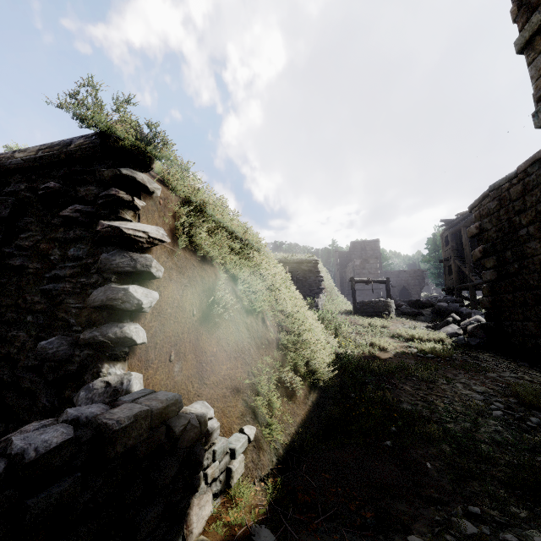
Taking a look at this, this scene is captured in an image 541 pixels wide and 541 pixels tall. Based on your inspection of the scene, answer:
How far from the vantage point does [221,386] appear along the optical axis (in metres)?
2.52

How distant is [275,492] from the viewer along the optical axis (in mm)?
2111

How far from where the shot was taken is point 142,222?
2.23 meters

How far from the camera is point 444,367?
631cm

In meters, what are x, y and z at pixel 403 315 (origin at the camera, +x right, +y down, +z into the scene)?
(7.28, 2.47, 14.78)

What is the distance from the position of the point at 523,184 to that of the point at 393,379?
651 cm

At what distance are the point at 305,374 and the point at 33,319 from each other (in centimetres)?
296

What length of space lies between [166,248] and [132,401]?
1.45m

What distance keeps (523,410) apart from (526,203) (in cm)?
558

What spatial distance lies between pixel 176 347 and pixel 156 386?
341 millimetres

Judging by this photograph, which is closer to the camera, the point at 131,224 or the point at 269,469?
the point at 131,224

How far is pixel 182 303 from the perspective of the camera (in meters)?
2.45

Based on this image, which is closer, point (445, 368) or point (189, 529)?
point (189, 529)

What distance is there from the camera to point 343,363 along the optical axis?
5355mm

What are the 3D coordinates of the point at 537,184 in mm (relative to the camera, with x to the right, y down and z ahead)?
(6736, -2167, 6832)

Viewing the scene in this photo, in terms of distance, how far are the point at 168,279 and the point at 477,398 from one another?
5657 mm

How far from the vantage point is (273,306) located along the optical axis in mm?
4152

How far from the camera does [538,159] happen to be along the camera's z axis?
6.72m

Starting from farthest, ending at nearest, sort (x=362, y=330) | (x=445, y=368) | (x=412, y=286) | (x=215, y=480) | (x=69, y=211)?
(x=412, y=286) → (x=362, y=330) → (x=445, y=368) → (x=69, y=211) → (x=215, y=480)

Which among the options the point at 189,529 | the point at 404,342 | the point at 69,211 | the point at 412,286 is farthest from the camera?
the point at 412,286

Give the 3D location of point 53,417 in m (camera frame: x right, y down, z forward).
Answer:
(-1.41, 0.95, 1.76)

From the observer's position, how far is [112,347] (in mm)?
1730

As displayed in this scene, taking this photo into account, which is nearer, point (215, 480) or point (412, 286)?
point (215, 480)
